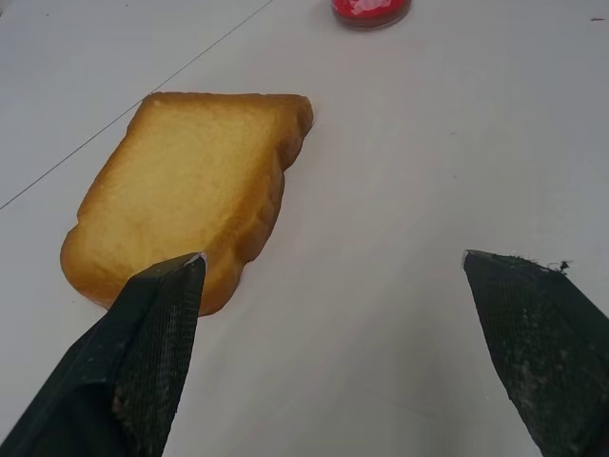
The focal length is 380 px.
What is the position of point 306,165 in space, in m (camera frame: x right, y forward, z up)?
(0.002, 0.209, 0.037)

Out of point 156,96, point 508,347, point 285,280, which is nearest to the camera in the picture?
point 508,347

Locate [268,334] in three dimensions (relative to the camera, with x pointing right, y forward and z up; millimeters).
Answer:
(-15, 162, -45)

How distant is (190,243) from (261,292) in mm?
41

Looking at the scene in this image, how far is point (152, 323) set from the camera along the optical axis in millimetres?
67

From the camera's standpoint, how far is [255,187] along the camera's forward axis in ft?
0.614

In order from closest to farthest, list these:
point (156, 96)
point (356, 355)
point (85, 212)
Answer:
point (356, 355) → point (85, 212) → point (156, 96)

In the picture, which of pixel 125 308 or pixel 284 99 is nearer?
pixel 125 308

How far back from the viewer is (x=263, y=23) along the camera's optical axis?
0.990 feet

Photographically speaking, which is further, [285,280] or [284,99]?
[284,99]

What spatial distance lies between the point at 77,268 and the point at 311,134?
0.472 feet

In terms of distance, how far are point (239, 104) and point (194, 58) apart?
11.1 centimetres

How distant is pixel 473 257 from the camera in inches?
3.83

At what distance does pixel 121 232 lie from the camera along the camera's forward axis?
0.623ft

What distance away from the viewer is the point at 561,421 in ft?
0.212

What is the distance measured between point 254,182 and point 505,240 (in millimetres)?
119

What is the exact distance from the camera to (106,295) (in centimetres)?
17.5

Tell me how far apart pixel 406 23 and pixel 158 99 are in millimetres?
179

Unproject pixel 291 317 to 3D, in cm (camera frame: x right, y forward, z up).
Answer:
(-0.5, 16.5, -3.8)

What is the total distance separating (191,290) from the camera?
0.297ft

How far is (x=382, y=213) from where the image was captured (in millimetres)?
183

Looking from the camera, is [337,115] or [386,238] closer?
[386,238]

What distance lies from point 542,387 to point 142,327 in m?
0.074
